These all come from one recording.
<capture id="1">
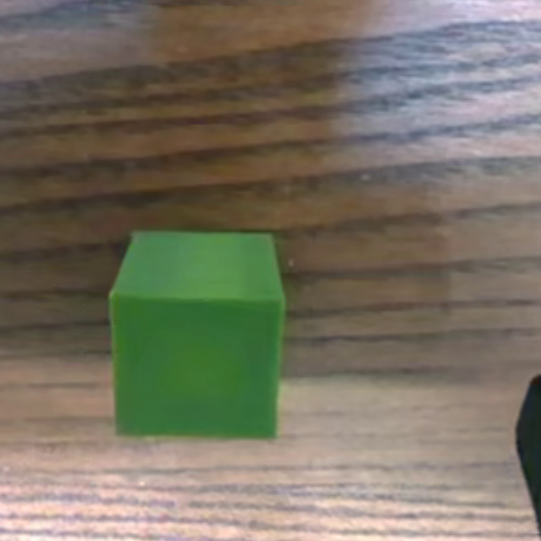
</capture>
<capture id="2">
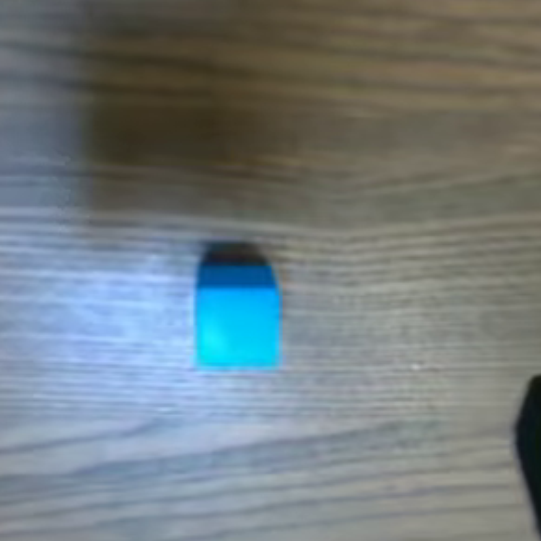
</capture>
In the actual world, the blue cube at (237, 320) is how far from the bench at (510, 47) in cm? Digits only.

12.6

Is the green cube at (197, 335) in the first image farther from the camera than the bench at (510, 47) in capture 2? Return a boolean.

false

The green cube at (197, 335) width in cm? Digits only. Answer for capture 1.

2.5

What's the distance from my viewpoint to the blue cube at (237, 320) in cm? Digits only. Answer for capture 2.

18.6

